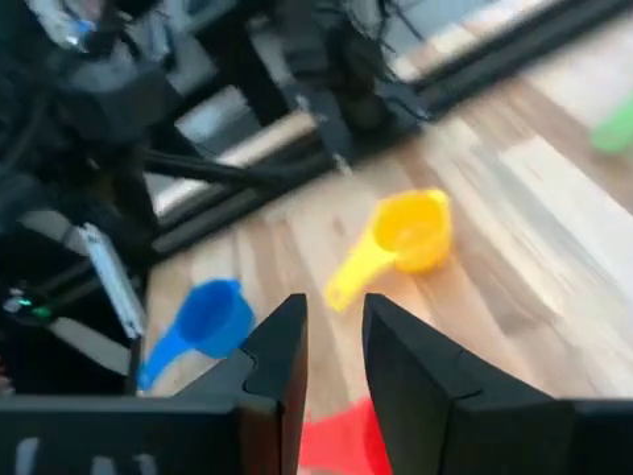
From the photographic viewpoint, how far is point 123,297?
520mm

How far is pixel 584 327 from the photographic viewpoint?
30.5 cm

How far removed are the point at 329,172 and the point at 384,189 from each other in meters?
0.089

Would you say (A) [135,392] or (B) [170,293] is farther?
(B) [170,293]

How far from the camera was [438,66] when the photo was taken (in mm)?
545

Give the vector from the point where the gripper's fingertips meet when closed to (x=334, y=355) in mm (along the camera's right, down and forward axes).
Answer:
(10, 84, 268)

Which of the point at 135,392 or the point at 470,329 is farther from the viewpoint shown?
the point at 135,392

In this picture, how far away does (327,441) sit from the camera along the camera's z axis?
0.928ft

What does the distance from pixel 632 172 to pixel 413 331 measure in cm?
37.4

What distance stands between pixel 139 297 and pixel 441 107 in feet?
1.467

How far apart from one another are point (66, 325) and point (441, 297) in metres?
0.564

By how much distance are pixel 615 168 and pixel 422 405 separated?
388mm

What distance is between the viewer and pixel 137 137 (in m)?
0.282

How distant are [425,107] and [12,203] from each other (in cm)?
42.5

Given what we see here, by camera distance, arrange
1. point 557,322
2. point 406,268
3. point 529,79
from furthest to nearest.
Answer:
point 529,79 > point 406,268 > point 557,322

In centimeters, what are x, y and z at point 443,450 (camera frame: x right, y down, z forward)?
(1.9, 3.2, 6.5)

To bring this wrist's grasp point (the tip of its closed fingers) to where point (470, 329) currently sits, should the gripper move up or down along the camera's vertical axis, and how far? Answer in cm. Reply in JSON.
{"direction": "down", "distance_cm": 5.2}

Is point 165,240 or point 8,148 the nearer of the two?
point 8,148

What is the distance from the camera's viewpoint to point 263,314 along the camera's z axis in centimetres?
44.1

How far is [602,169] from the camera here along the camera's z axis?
14.78 inches

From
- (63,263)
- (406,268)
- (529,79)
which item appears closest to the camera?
(406,268)

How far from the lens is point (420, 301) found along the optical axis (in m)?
0.373

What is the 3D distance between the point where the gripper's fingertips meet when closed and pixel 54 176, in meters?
0.237

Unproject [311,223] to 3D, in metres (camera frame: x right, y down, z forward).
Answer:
(-0.006, -0.016, 0.493)

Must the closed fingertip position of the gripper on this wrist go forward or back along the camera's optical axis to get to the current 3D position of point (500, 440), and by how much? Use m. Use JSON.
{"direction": "back", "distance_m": 0.059}

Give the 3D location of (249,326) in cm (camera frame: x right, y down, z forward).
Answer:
(-6.8, 9.0, 43.1)

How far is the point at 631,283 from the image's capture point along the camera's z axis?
1.016ft
